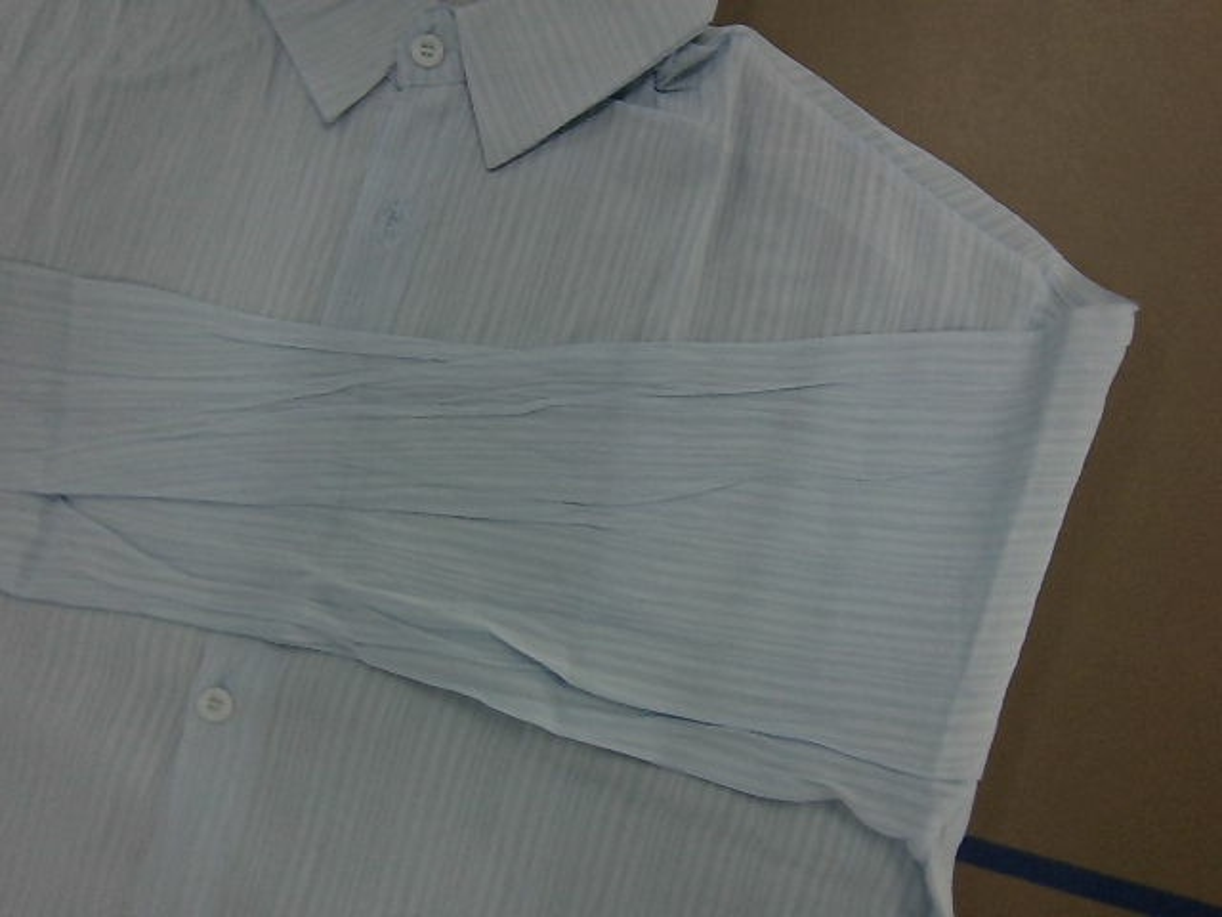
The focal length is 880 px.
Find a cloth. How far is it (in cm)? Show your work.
Pixel: (697, 488)
Opposite edges: (39, 175), (1043, 569)
Size in the image = √((1043 - 39)² + (569 - 175)²) = 1079 px
Actual size ≈ 40.1 cm
Distance from the camera = focal length · actual size / size in the image = 880 · 40.1 / 1079 = 32.7 cm
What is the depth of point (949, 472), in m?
0.32
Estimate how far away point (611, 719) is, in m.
0.31
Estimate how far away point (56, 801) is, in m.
0.32
